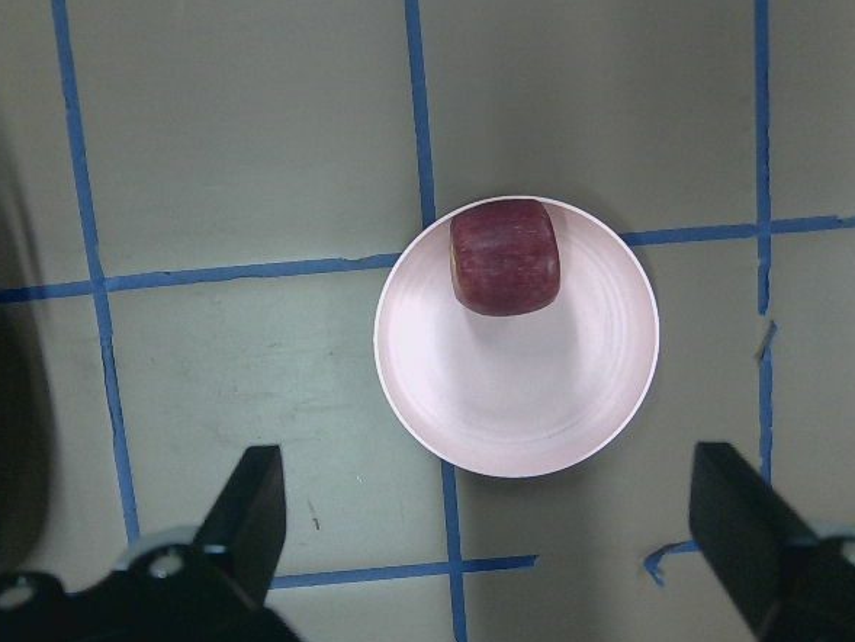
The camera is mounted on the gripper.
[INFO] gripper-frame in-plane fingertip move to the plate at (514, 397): right 3.8 cm and down 10.4 cm
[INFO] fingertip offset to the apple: right 2.3 cm, up 1.7 cm and forward 25.9 cm
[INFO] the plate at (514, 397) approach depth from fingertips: 32.7 cm
